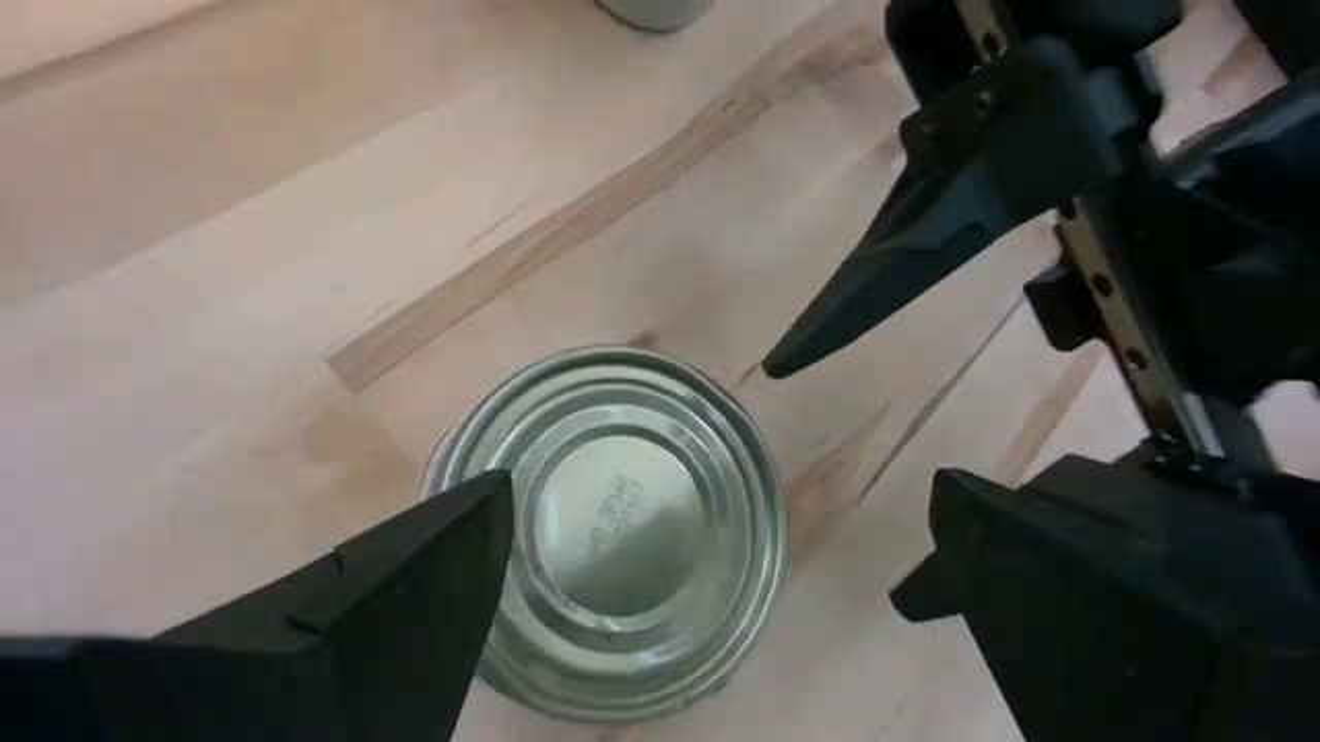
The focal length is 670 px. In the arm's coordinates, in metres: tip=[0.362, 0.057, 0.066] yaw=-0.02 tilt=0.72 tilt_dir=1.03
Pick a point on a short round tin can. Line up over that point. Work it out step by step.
Short round tin can: pixel (605, 530)
Where the gripper would land: (641, 508)
Gap right in the picture ≈ -0.008 m
Gap up in the picture ≈ -0.004 m
Picture right, in the arm's axes = (cos(yaw), sin(yaw)) = (cos(-0.02), sin(-0.02)) = (1.000, -0.020)
Picture up, in the arm's axes = (-sin(yaw), cos(yaw)) = (0.020, 1.000)
Move = gap right · picture right + gap up · picture up = -0.008 · (1.000, -0.020) + (-0.004) · (0.020, 1.000) = (-0.008, -0.004) m
Target = tip + move = (0.362, 0.057) + (-0.008, -0.004) = (0.354, 0.053) m
Distance to move = √((-0.008)² + (-0.004)²) = 0.009 m
Lined up before the move (within 0.02 m)? 0.009 < 0.02, so yes
